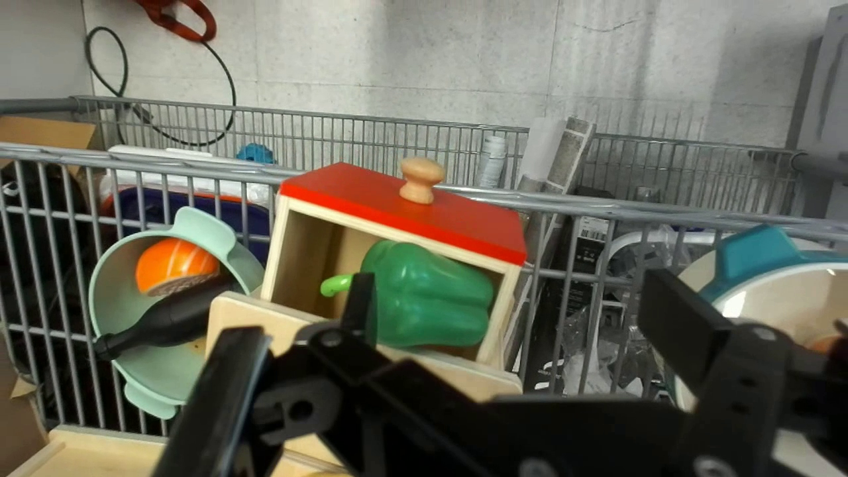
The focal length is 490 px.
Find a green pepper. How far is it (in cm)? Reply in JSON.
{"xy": [434, 292], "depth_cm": 19.3}
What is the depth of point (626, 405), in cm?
9.4
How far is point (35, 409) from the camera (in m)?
0.420
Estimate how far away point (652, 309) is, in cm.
15.4
